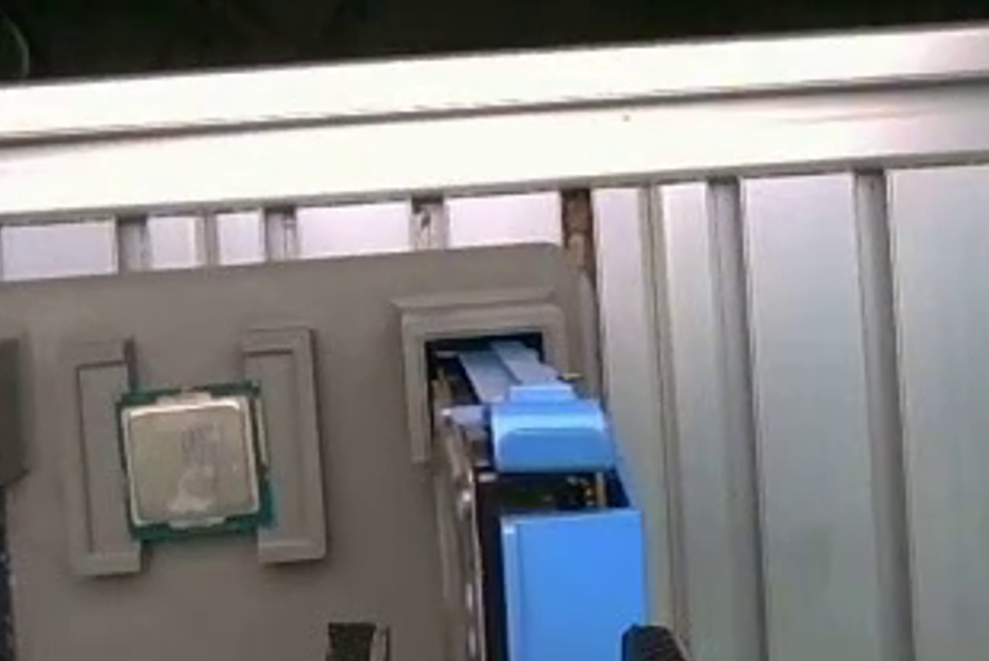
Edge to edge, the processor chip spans 0.03 m.
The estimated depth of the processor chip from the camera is 0.32 m.
